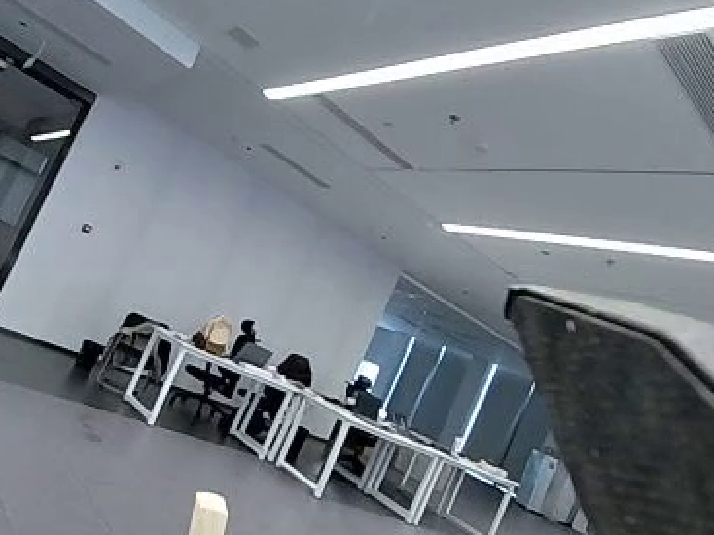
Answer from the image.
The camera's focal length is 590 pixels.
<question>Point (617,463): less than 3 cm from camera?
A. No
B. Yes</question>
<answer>A</answer>
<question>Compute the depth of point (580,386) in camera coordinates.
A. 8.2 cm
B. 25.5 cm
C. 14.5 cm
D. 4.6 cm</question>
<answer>A</answer>
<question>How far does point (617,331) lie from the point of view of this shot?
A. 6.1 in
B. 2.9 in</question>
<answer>B</answer>
